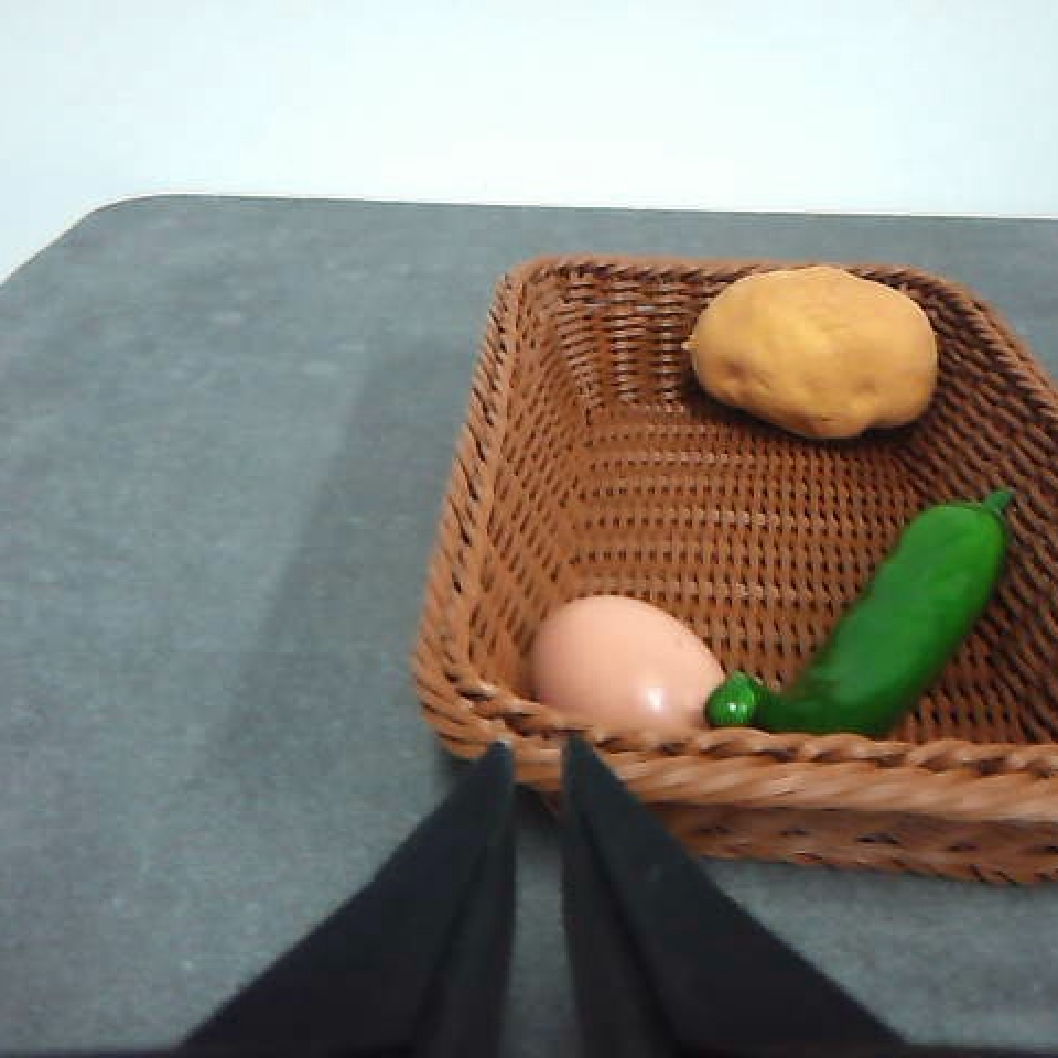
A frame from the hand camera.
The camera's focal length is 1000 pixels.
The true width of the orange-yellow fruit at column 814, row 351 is 6.6 centimetres.
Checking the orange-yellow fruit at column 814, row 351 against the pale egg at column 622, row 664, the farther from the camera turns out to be the orange-yellow fruit.
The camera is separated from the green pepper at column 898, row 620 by 27.3 centimetres.
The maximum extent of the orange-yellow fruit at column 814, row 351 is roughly 9.4 centimetres.
